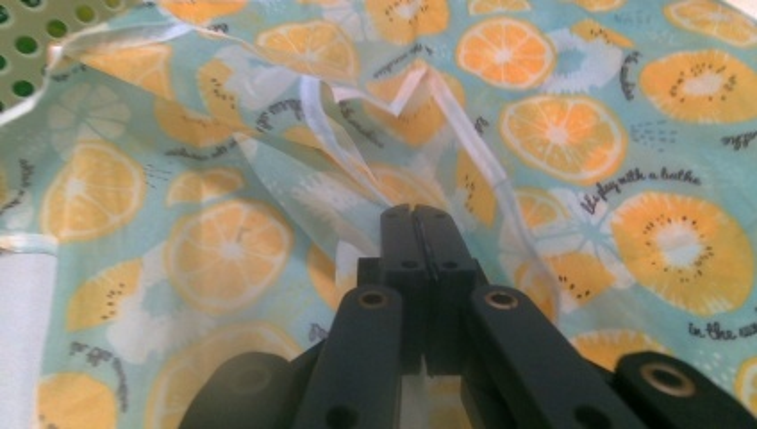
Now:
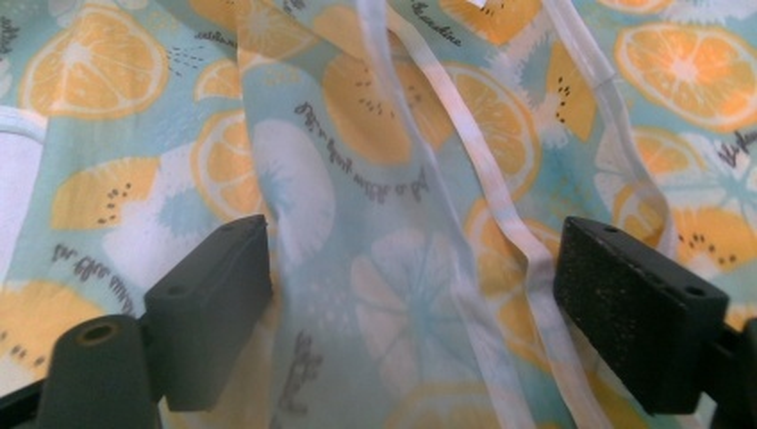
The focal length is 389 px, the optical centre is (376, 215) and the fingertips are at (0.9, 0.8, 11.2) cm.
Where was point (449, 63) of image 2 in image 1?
[374, 165]
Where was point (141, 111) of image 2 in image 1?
[127, 222]
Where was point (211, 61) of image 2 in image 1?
[178, 173]
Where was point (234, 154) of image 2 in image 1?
[197, 249]
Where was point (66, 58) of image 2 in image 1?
[67, 192]
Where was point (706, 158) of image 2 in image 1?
[569, 208]
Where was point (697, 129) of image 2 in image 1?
[565, 184]
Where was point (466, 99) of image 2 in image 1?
[390, 196]
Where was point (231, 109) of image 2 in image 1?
[194, 212]
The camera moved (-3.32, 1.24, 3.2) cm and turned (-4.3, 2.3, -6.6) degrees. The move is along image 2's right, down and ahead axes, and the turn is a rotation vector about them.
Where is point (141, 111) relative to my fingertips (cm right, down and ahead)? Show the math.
Same point in image 1: (127, 222)
Lens distortion: small
With the camera's turn undone = (127, 222) rotated by (4.3, -2.3, 6.6) degrees = (106, 162)
Parallax in y = 162 − 111 = 51 px
Pixels from centre = 162 − 215 = -53 px
Depth = (focal length × move down − pixels from centre × move ahead) ÷ parallax = (389 × 1.24 − (-53) × 3.2) ÷ 51 = (482.36 − (-169.6)) ÷ 51 = 651.96 ÷ 51 = 12.8 cm
Right of the camera = (x − centre x) × depth ÷ focal length = (141 − 376) × 12.8 ÷ 389 = -7.7 cm
Down from the camera = (y − centre y) × depth ÷ focal length = (111 − 215) × 12.8 ÷ 389 = -3.4 cm
From the fingertips = (right, down, depth) − fingertips = (-7.7, -3.4, 12.8) − (0.9, 0.8, 11.2) = (-8.6, -4.2, 1.6) cm
Would closing now pinch that exact spot? no
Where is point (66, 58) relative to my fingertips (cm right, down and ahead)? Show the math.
Same point in image 1: (67, 192)
Lens distortion: small
With the camera's turn undone = (67, 192) rotated by (4.3, -2.3, 6.6) degrees = (44, 123)
Parallax in y = 123 − 58 = 65 px
Pixels from centre = 123 − 215 = -92 px
Depth = (focal length × move down − pixels from centre × move ahead) ÷ parallax = (389 × 1.24 − (-92) × 3.2) ÷ 65 = (482.36 − (-294.4)) ÷ 65 = 776.76 ÷ 65 = 12.0 cm
Right of the camera ≈ -9.7 cm
Down from the camera ≈ -4.9 cm
From the fingertips = (right, down, depth) − fingertips = (-9.7, -4.9, 12.0) − (0.9, 0.8, 11.2) = (-10.6, -5.7, 0.8) cm
Would closing now pinch that exact spot? no
